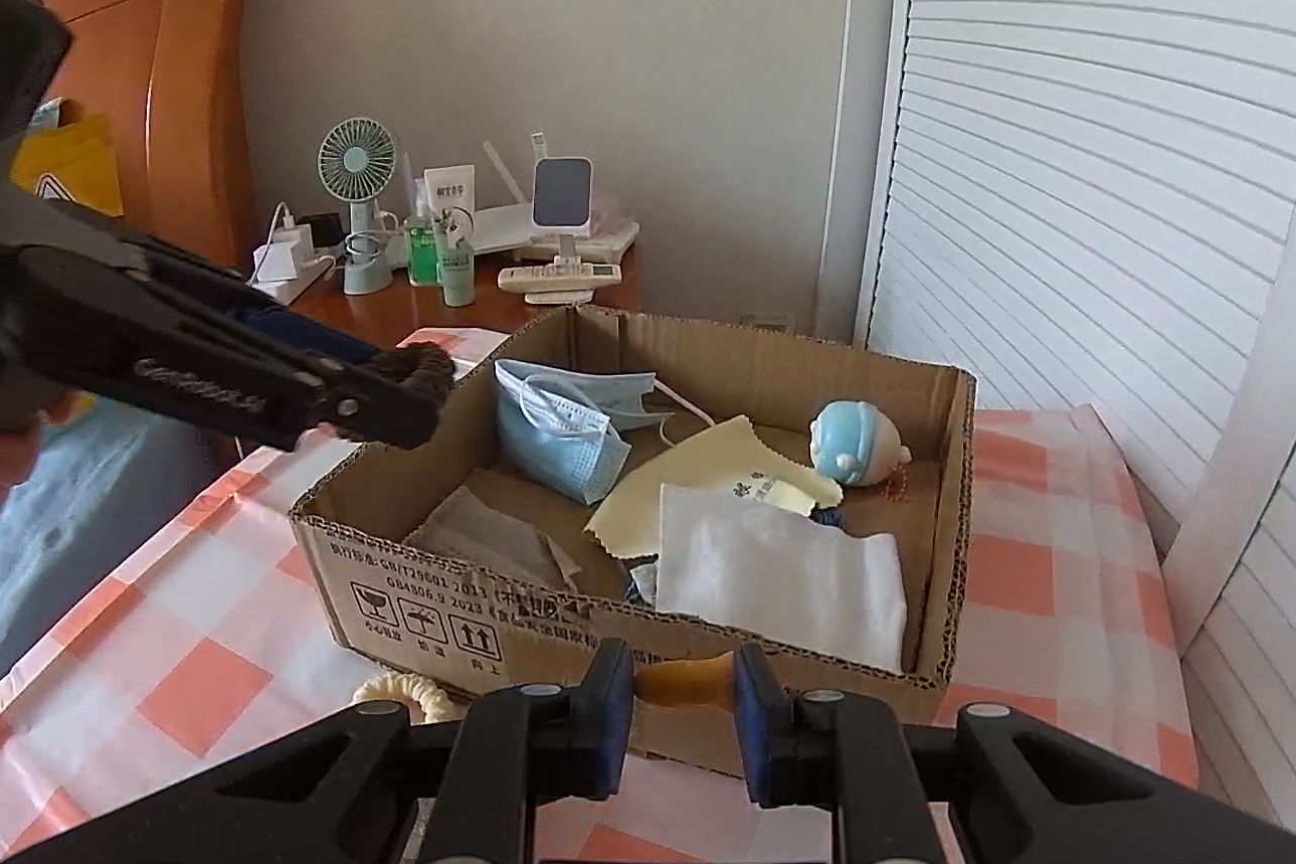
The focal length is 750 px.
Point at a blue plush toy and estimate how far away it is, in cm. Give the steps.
Position in the image: (856, 447)
Edges: (819, 411), (887, 479)
Span in pixels = √((887 − 819)² + (479 − 411)²) = 96 px
Physical span ≈ 5.2 cm
Depth = focal length × physical span / span in pixels = 750 × 5.2 / 96 = 40.6 cm
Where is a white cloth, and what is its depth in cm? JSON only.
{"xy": [780, 582], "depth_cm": 31.1}
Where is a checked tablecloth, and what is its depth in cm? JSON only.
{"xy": [157, 633], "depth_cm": 31.3}
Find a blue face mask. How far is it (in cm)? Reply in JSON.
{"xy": [559, 432], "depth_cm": 36.3}
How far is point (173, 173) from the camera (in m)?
0.705
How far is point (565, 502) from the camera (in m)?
0.381
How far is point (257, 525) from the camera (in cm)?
38.5
